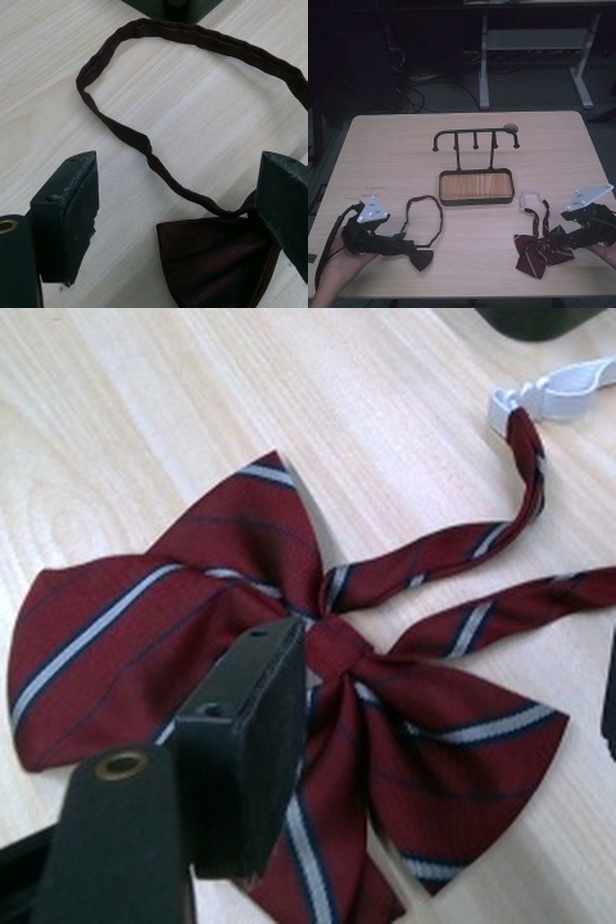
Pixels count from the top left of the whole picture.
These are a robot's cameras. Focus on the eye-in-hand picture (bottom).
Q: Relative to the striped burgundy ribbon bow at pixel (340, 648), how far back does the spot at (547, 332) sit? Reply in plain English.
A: The spot at (547, 332) is farther by 0.036 m.
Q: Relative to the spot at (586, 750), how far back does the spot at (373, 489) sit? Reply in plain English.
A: The spot at (373, 489) is farther by 0.034 m.
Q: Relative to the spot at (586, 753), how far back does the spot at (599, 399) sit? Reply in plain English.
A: The spot at (599, 399) is farther by 0.033 m.
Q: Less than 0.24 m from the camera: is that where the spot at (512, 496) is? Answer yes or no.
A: yes
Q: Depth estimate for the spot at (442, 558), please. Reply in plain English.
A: I'd estimate 0.162 m.
